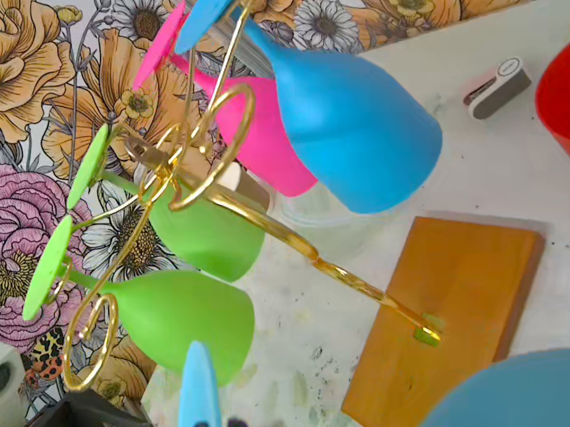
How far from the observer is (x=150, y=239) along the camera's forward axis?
0.809 m

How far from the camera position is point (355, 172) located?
0.911 ft

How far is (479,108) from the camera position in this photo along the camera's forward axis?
49.8cm

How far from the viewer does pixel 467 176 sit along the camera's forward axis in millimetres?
491

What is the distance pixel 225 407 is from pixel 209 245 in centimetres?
32.6

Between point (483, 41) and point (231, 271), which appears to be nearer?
point (231, 271)

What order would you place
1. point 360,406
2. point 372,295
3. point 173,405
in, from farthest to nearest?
point 173,405 > point 360,406 > point 372,295

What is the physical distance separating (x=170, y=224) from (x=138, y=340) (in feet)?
0.317

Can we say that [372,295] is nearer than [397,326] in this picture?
Yes

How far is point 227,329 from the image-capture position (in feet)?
1.095

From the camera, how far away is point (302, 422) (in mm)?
496

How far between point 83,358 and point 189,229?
0.554 m

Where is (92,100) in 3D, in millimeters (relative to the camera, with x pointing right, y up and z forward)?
(-361, 195, 720)

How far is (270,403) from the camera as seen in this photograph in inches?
21.38

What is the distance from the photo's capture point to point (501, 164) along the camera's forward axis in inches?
18.54

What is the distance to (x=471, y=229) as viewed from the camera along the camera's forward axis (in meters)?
0.436

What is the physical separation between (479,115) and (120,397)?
0.771 metres

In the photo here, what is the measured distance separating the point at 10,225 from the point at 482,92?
725 mm

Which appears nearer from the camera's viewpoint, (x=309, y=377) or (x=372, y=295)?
(x=372, y=295)

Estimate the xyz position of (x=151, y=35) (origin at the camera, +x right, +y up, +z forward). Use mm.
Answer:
(-265, 325, 776)

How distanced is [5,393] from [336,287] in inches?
15.26

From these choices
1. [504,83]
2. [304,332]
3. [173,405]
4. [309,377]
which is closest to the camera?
[504,83]

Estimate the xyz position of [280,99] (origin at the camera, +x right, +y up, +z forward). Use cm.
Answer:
(-0.5, 6.8, 26.9)
